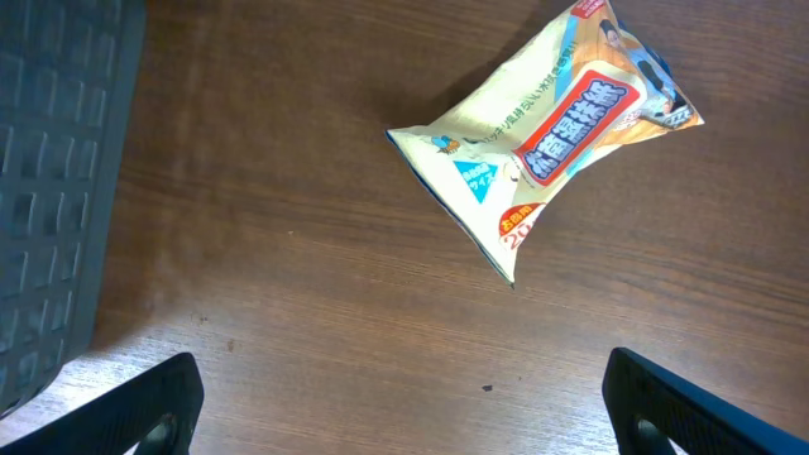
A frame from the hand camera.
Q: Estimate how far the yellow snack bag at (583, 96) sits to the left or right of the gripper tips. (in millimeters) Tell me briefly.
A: About 122 mm to the right, I think.
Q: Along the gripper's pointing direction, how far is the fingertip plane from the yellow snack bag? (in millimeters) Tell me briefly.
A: 221 mm forward.
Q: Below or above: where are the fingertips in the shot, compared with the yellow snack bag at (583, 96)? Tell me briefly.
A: In the shot, the fingertips are below the yellow snack bag at (583, 96).
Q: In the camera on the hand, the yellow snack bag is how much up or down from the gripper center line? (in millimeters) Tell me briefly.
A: Around 31 mm up, I think.
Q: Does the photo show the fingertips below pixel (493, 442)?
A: No.
